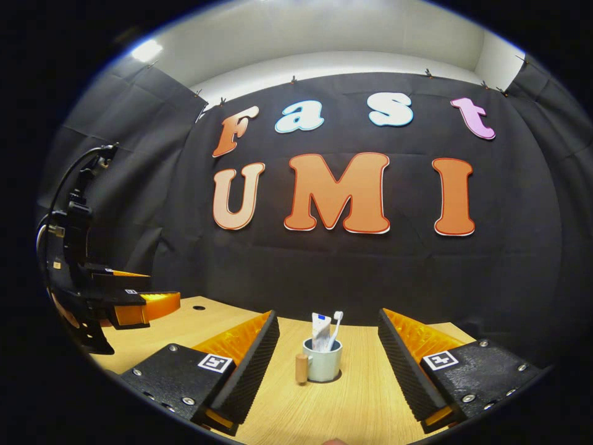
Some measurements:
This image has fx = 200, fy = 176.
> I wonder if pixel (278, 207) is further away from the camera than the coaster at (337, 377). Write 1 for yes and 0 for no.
1
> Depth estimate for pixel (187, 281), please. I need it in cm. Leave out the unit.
88.6
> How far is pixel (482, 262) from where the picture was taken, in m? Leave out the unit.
0.420
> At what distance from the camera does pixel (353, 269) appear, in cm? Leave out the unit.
60.1
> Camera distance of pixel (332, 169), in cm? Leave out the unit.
65.3
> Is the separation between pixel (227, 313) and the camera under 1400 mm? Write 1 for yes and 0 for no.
1
